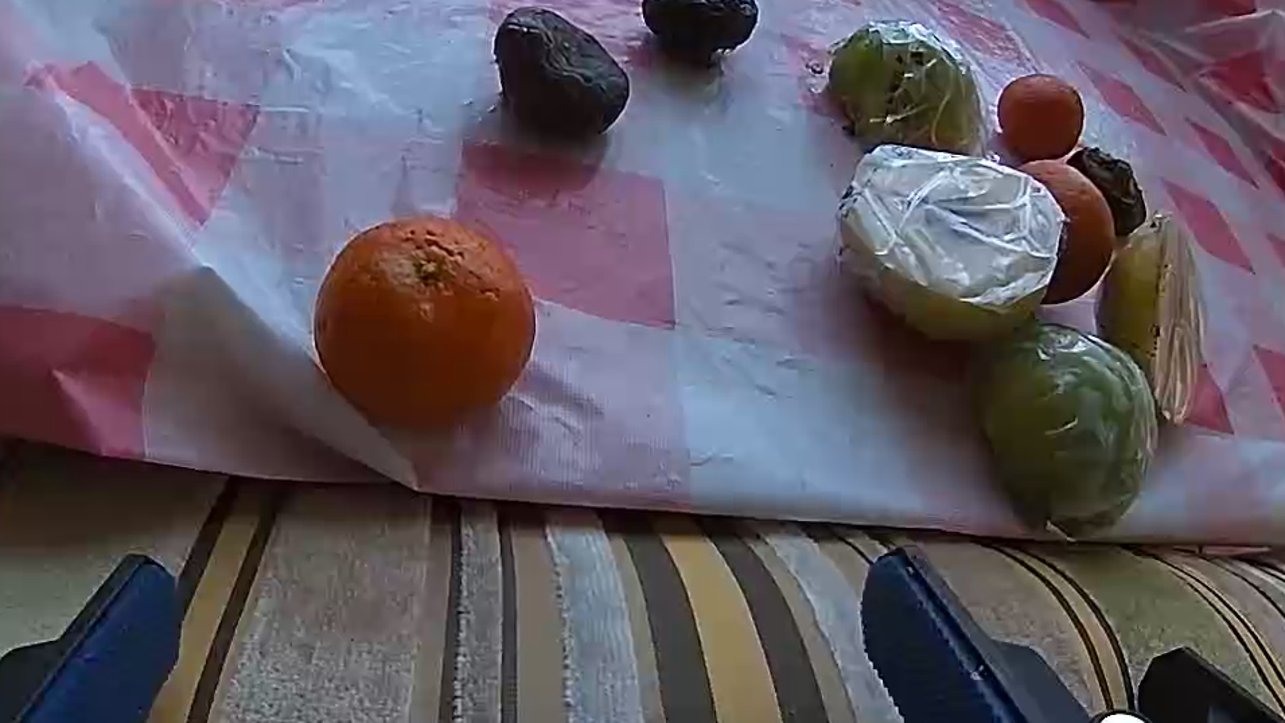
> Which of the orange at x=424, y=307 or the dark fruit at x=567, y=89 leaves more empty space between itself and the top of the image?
The orange.
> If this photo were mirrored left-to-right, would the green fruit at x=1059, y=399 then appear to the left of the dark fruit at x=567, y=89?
Yes.
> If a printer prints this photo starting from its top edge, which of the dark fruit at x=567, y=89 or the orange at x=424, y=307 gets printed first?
The dark fruit.
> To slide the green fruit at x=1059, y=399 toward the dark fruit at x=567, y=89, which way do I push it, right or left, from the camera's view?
Left.
